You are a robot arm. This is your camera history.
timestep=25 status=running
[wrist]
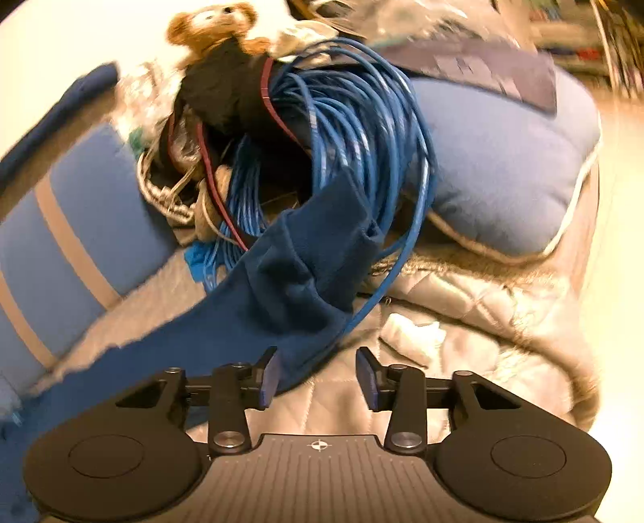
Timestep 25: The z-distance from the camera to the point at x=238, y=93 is 14 in.
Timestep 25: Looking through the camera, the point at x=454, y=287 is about 8 in away.
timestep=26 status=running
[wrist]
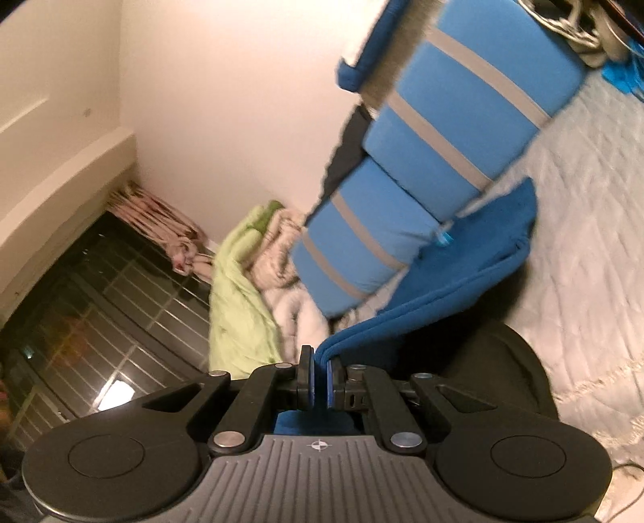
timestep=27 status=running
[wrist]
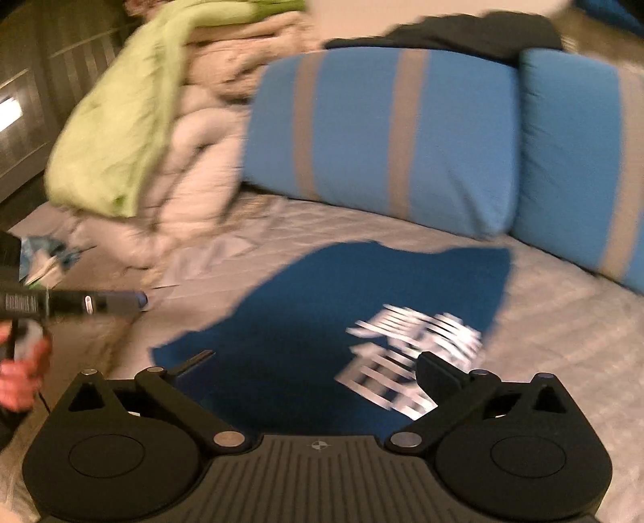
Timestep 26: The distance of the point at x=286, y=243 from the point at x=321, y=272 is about 11 in.
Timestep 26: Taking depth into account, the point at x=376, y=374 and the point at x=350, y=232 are 35 in apart.
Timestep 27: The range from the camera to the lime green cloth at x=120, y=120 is 15 in.
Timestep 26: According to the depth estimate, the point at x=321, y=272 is 43 in from the camera.
